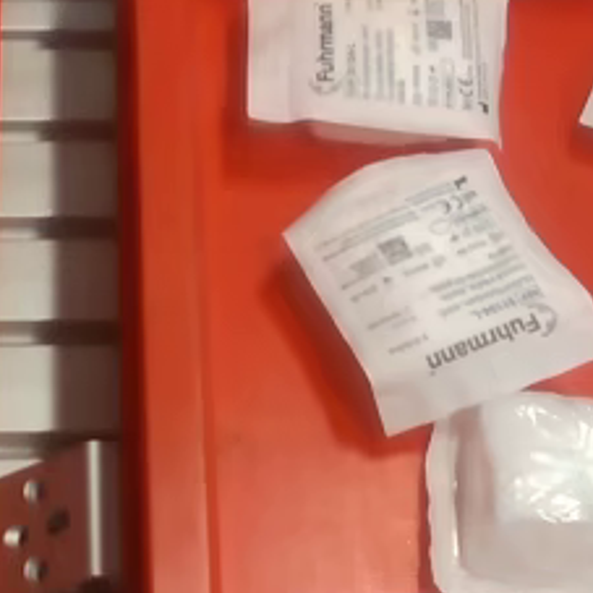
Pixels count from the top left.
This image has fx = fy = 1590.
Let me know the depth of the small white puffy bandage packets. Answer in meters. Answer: 0.480 meters
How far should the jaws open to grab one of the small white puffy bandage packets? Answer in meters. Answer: 0.068 meters
